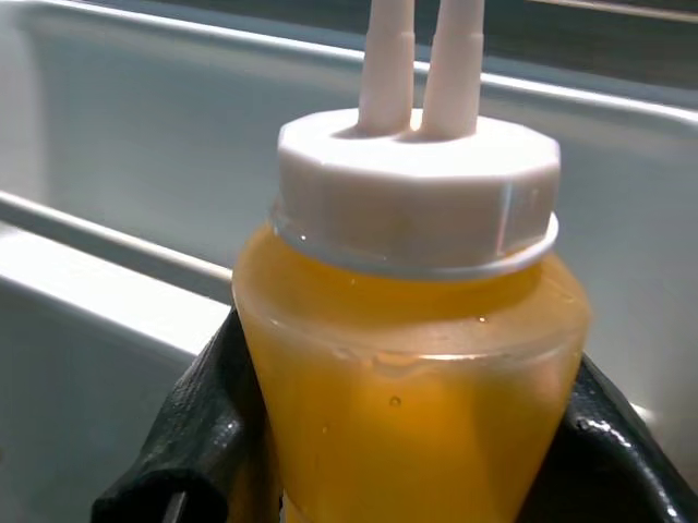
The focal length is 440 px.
What is the depth value of the spot at pixel (598, 390)? Round it.
Answer:
0.06 m
What is the depth value of the spot at pixel (214, 393)? Round it.
Answer:
0.06 m
What is the depth value of the spot at pixel (259, 337)? Round it.
Answer:
0.07 m
What is the depth value of the spot at pixel (3, 43)? Round it.
Answer:
0.23 m
What is the depth value of the spot at pixel (44, 156)? Round it.
Answer:
0.26 m
What is the depth value of the spot at pixel (44, 136)? Round it.
Answer:
0.25 m
